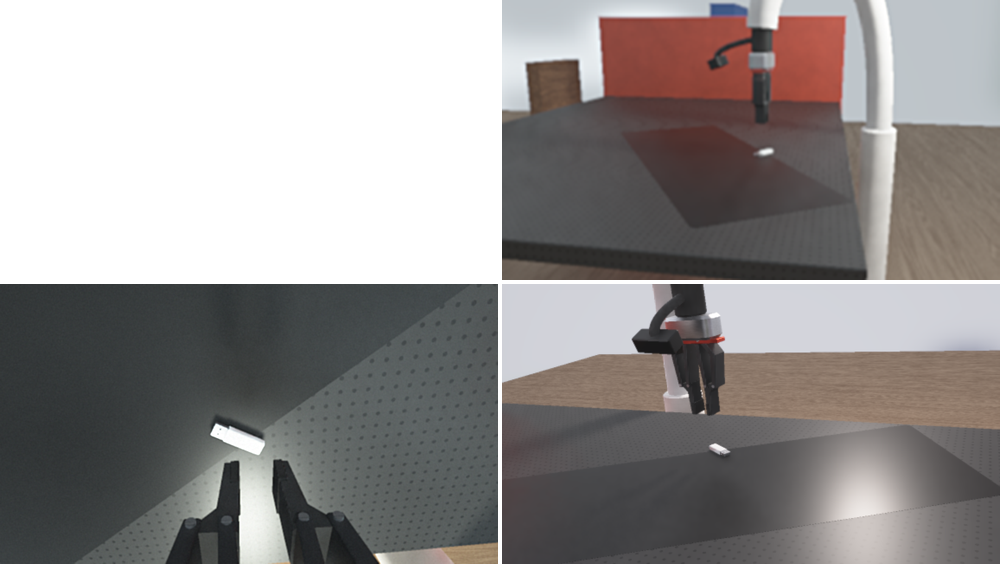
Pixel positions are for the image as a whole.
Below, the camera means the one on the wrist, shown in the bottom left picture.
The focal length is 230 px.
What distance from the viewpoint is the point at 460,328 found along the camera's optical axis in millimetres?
178

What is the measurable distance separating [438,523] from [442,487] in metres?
0.06

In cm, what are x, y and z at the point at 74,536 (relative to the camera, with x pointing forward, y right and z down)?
(25.8, -19.8, 12.8)

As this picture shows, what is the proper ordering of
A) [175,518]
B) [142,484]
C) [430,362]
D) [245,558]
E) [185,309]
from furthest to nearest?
1. [245,558]
2. [175,518]
3. [142,484]
4. [430,362]
5. [185,309]

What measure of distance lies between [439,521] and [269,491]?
20.9cm

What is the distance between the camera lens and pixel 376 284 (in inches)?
6.43

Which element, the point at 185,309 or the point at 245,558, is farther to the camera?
the point at 245,558

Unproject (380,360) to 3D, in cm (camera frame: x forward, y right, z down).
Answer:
(18.7, 10.8, -5.2)

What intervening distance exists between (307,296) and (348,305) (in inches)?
1.24

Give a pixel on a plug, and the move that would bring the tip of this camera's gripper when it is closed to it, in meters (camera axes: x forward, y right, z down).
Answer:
(237, 438), offset (0.059, -0.015, -0.021)

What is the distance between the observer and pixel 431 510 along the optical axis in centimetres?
26.0

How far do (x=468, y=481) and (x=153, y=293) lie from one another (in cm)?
34.8

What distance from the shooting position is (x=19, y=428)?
0.658 ft

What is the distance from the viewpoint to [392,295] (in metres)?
0.17

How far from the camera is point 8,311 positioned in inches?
6.40

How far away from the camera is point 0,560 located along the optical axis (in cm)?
27.1

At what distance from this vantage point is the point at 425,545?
285mm

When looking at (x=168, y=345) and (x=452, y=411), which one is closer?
(x=168, y=345)
